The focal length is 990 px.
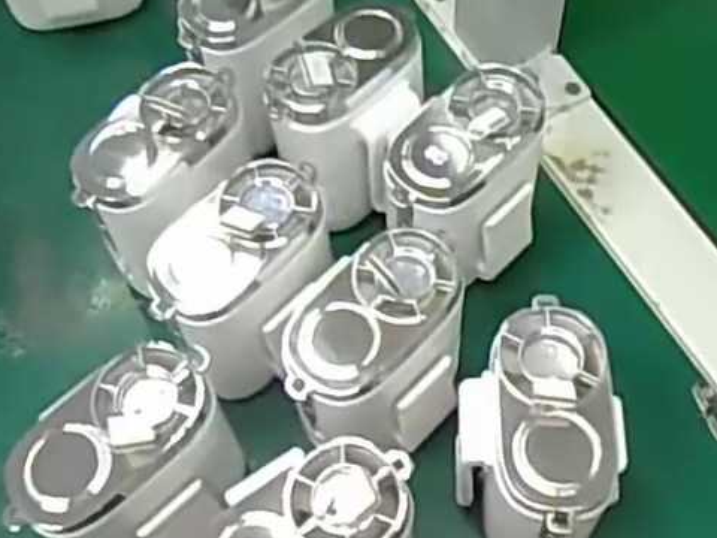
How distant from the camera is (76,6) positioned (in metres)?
0.47

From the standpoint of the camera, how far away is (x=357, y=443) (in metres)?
0.30

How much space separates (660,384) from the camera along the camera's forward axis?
393 millimetres

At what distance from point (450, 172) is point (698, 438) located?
0.469 ft

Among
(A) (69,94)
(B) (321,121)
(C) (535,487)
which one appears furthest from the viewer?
(A) (69,94)

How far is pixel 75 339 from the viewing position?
0.42 metres

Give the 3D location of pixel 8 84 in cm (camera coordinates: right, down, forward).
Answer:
(-17.0, -9.0, 48.1)

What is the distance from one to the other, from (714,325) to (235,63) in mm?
224

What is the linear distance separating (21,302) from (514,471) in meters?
0.23

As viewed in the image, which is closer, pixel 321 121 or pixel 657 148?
pixel 321 121

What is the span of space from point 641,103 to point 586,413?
24.4cm

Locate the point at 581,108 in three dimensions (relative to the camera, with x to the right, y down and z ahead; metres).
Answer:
(0.106, -0.077, 0.462)

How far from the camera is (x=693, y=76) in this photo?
0.49m

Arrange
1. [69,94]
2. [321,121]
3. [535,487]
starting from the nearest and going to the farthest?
[535,487] → [321,121] → [69,94]

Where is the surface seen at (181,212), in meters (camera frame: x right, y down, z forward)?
(-0.068, -0.022, 0.384)

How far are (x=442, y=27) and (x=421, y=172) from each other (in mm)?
163

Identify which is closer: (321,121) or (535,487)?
(535,487)

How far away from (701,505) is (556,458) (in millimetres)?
97

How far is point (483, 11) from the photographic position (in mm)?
439

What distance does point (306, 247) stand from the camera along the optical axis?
0.36 meters

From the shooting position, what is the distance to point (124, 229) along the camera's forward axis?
381 mm

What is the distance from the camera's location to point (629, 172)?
1.455 feet
